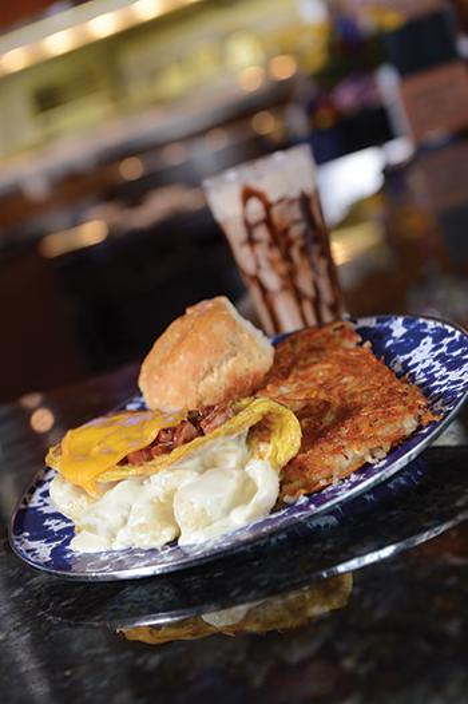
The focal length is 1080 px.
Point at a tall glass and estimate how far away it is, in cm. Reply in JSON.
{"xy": [278, 238], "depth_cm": 93.5}
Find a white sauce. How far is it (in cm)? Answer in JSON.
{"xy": [174, 502], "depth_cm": 56.6}
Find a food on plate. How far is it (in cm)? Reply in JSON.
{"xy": [171, 473], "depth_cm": 57.7}
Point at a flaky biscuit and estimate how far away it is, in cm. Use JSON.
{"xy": [205, 359], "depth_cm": 66.9}
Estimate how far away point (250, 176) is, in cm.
91.6
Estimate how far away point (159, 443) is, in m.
0.604
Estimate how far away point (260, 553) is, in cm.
55.1
